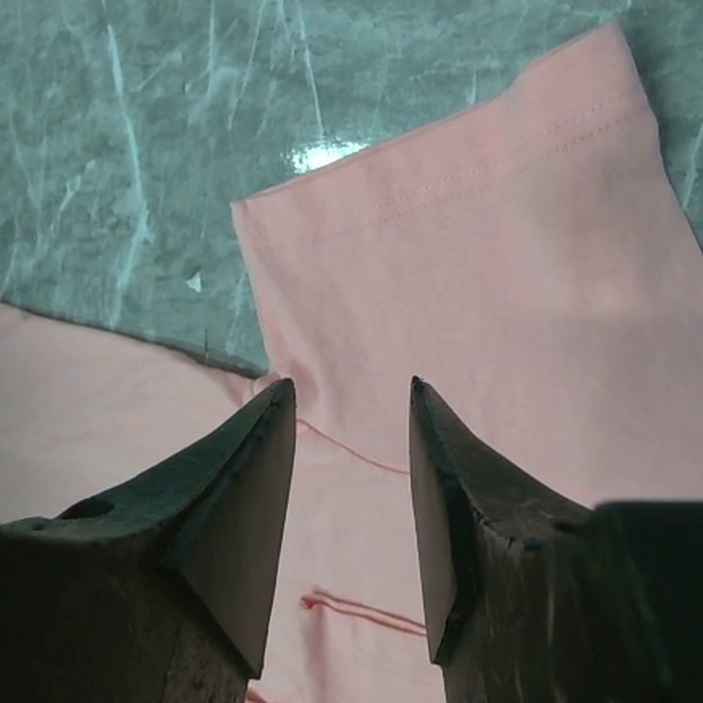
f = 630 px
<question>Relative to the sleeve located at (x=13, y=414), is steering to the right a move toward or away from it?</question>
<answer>Away from.</answer>
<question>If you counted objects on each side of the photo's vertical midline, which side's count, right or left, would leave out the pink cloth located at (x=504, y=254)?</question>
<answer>Left.</answer>
